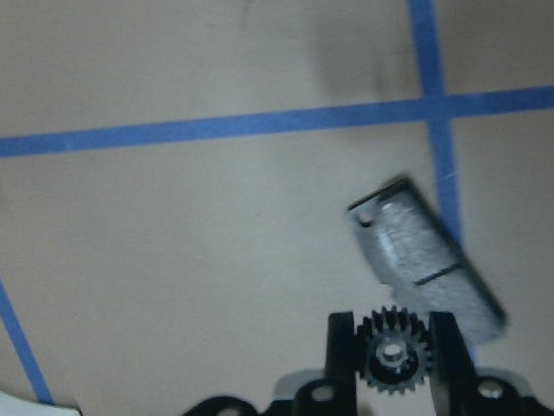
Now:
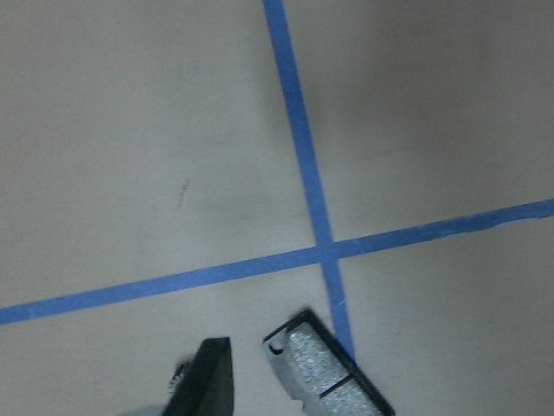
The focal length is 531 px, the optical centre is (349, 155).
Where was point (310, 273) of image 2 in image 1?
[412, 132]
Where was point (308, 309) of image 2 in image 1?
[407, 178]
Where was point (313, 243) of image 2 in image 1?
[418, 93]
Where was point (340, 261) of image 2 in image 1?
[453, 122]
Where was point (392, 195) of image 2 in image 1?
[541, 33]
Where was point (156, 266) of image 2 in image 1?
[214, 101]
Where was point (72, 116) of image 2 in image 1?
out of view
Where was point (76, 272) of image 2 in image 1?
[116, 97]
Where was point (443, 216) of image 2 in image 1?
out of view
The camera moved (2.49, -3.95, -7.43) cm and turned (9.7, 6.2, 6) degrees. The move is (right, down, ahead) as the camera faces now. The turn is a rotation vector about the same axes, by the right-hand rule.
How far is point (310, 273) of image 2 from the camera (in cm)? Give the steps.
In image 1: (412, 132)
Lens distortion: small
Without the rotation = (412, 132) rotated by (-9.7, -6.2, -6) degrees = (356, 219)
Shift in y = 219 - 273 = -54 px
Pixels from centre = 219 - 155 = 64 px
Depth = (focal length · move down - pixels from centre · move ahead) / shift = (531 · (-3.95) - 64 · (-7.43)) / (-54) = (-2097.45 - (-475.52)) / (-54) = -1621.93 / (-54) = 30.0 cm
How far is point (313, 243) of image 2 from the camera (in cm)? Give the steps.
In image 1: (418, 93)
Lens distortion: small
Without the rotation = (418, 93) rotated by (-9.7, -6.2, -6) degrees = (358, 179)
Shift in y = 179 - 243 = -64 px
Pixels from centre = 179 - 155 = 24 px
Depth = (focal length · move down - pixels from centre · move ahead) / shift = (531 · (-3.95) - 24 · (-7.43)) / (-64) = (-2097.45 - (-178.32)) / (-64) = -1919.13 / (-64) = 30.0 cm
